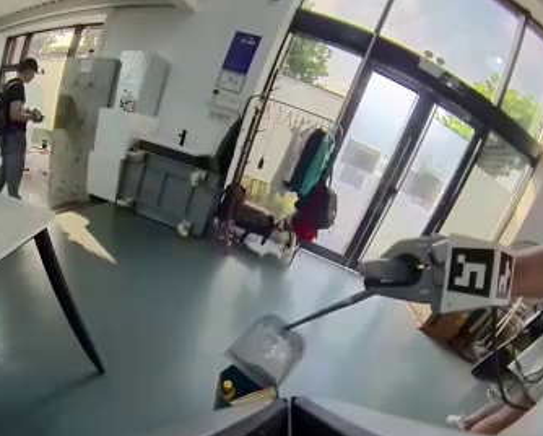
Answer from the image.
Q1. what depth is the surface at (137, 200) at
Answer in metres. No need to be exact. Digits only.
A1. 2.50

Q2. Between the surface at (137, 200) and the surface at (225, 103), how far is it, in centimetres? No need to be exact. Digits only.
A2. 138

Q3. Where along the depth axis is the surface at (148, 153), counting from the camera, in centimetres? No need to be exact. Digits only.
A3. 244

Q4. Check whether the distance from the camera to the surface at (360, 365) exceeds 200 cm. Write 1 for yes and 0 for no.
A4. 0

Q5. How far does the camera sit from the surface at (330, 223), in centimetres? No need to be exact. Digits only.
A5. 256

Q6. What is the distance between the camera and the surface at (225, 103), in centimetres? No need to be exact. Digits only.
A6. 264

